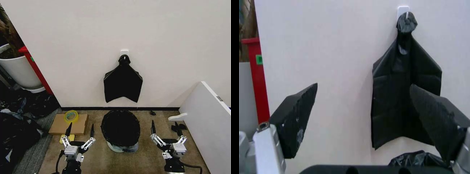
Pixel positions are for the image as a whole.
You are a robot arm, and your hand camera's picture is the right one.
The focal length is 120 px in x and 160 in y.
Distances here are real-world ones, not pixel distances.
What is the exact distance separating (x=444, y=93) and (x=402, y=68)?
24.5 cm

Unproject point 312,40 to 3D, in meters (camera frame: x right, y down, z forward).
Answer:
(-0.172, -0.145, 0.487)

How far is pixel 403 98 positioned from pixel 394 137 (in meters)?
0.146

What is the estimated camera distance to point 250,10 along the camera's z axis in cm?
75.9

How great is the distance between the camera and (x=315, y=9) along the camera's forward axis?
1.539 feet

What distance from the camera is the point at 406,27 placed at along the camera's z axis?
1.498ft

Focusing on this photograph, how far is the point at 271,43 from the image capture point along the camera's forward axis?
482 mm

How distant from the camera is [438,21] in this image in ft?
1.622

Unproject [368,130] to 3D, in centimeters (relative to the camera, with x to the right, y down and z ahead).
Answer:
(7.0, 15.1, 55.8)

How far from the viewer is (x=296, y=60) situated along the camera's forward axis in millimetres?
496

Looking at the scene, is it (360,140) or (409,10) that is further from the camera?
(360,140)

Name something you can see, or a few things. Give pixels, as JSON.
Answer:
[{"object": "garbage bag", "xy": [416, 159]}]

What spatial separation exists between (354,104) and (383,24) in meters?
0.284

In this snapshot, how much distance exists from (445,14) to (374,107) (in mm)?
422

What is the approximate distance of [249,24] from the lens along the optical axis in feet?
2.528

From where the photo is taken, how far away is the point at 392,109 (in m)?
0.509

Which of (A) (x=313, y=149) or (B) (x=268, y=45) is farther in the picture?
(A) (x=313, y=149)
